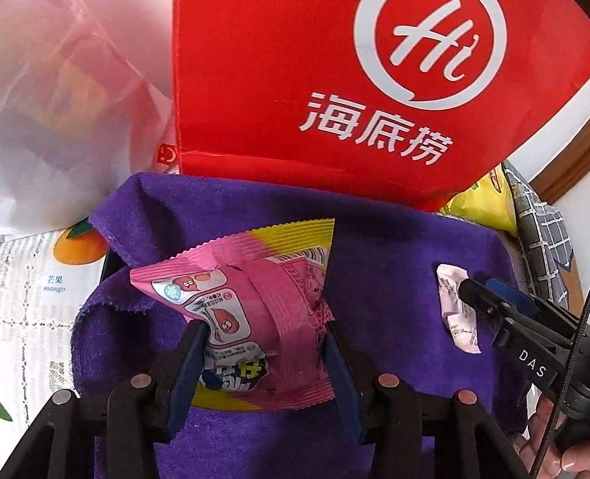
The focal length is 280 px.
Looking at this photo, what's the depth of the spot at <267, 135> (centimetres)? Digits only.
14.3
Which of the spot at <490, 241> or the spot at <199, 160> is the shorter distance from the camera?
spot at <199, 160>
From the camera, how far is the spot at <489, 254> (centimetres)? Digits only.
22.7
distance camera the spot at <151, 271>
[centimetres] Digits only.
10.7
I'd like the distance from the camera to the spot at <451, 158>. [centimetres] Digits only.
16.2
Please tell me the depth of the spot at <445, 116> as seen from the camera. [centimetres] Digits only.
13.1
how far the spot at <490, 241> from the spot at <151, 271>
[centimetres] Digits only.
28.3
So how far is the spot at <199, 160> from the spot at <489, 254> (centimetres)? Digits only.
26.6
